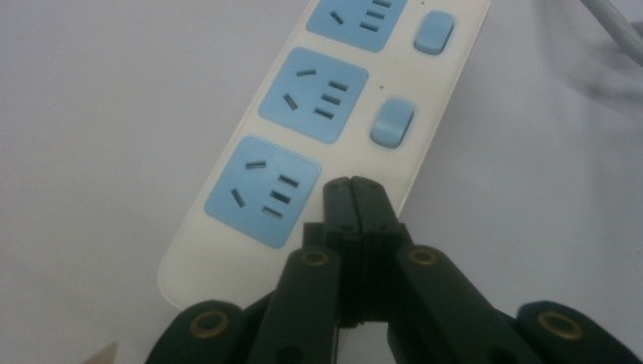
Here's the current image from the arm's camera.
Distance, the blue rocker switch at (393, 122) to pixel (388, 82)? Tell me briefly. Answer: Close to 0.017 m.
Distance, pixel (478, 69) to the strip at (228, 251)? Tell me briefly. Answer: Close to 0.153 m.
Distance, pixel (216, 90) to pixel (387, 214)? Tell me briefly. Answer: Close to 0.118 m.
Distance, pixel (134, 220) to pixel (357, 37)? Tell me briefly. Answer: Close to 0.127 m.
Which is closer: pixel (134, 220), pixel (388, 82)? Tell me briefly. Answer: Looks like pixel (388, 82).
Give the depth of the strip at (228, 251) relative to the camera. Tell me briefly. Answer: Somewhere near 0.117 m.
Compared with pixel (357, 37), is pixel (216, 90) closer to the camera? Answer yes or no. Answer: no
Work out how far the blue rocker switch at (393, 122) is from the camera's viewpoint. Tell me briefly. Answer: About 0.122 m from the camera.
